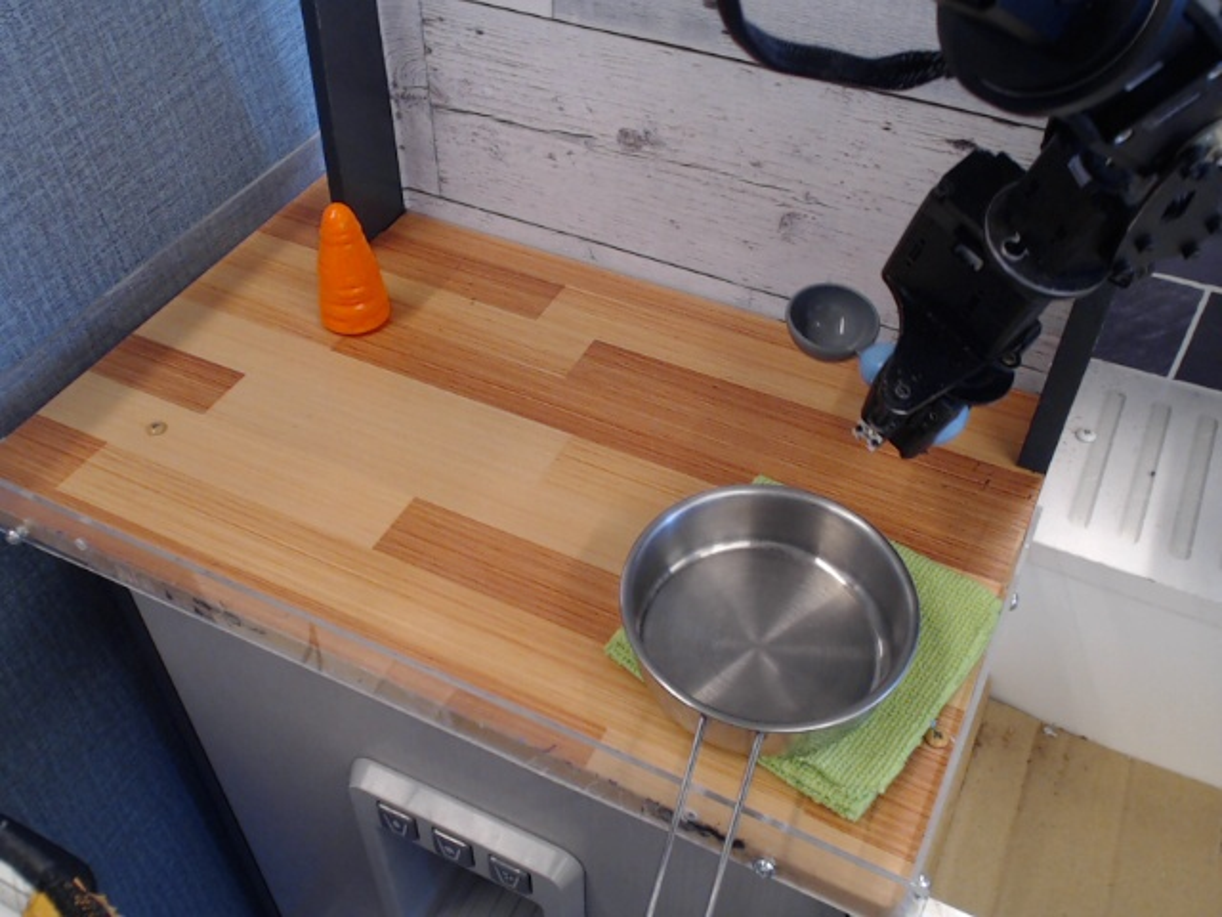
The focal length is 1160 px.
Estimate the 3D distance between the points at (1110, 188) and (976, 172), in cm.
5.1
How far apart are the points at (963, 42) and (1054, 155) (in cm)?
9.4
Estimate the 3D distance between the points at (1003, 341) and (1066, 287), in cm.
3.4
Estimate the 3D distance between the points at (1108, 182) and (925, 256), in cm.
6.8
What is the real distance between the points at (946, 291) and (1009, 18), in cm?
17.1
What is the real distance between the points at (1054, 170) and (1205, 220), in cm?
4.2
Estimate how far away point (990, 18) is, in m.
0.205
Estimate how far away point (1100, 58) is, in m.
0.222
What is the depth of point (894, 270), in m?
0.380
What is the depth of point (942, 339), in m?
0.375
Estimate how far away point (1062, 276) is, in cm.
33.4
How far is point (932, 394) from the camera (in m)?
0.365
